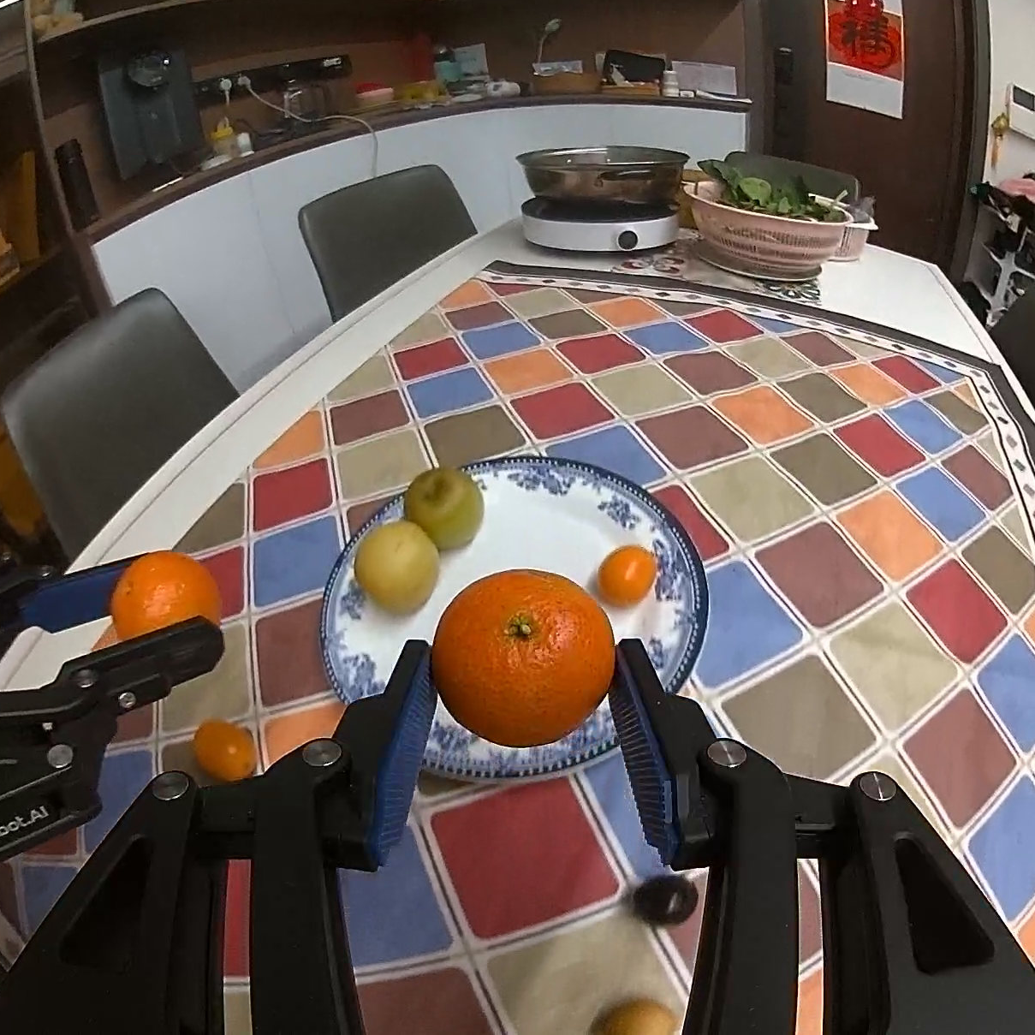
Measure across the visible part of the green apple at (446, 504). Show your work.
Real span ~ 5.0 cm
Edge pixels: (416, 476), (476, 533)
Span in the image = sqrt((476 - 416)**2 + (533 - 476)**2) = 83 px
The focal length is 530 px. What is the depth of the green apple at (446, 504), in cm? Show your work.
Distance from the camera = focal length * real span / span in the image = 530 * 5.0 / 83 = 31.9 cm
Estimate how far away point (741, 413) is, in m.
0.406
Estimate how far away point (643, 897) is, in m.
0.167
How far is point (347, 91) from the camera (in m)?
1.270
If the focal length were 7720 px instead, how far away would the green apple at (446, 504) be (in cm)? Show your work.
Distance from the camera = focal length * real span / span in the image = 7720 * 5.0 / 83 = 465.1 cm
